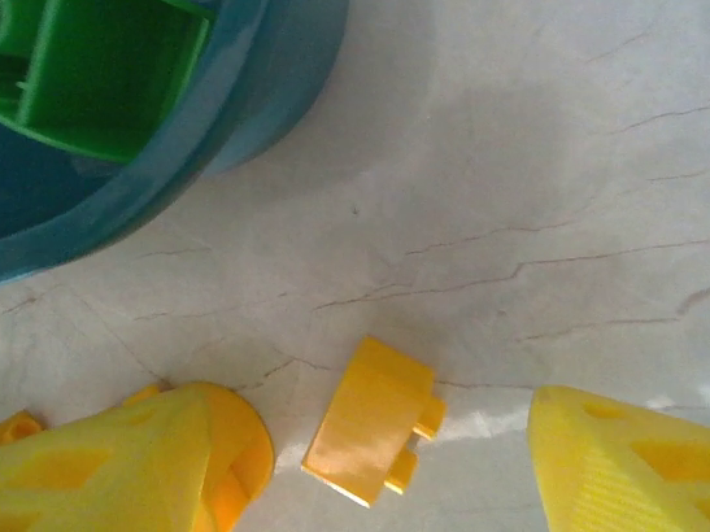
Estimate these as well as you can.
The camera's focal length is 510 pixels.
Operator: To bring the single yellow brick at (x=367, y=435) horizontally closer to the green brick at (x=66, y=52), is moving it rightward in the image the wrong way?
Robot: yes
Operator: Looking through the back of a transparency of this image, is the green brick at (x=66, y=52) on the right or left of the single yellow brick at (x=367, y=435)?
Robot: right
